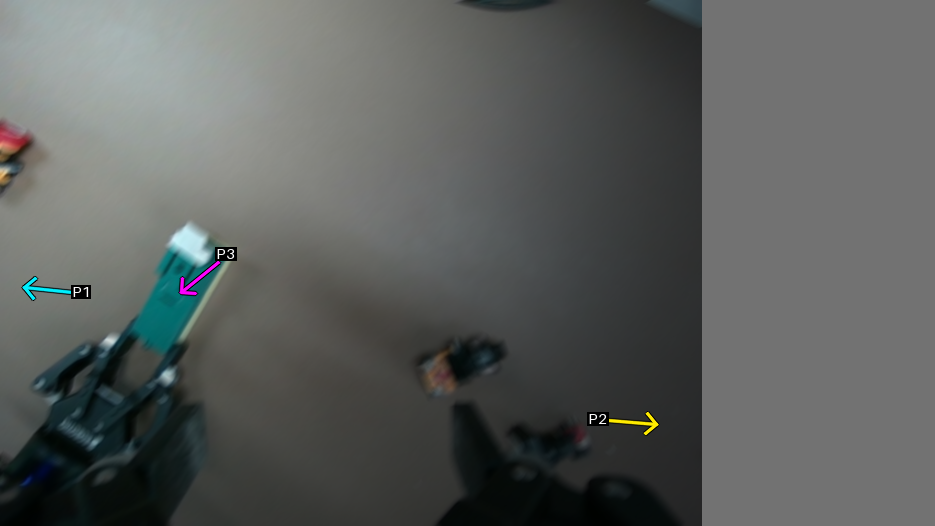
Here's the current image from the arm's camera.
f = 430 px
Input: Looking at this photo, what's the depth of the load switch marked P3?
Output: Close to 16.1 inches.
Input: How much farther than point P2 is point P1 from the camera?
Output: Close to 3.4 inches.
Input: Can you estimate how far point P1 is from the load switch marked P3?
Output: About 8.3 inches apart.
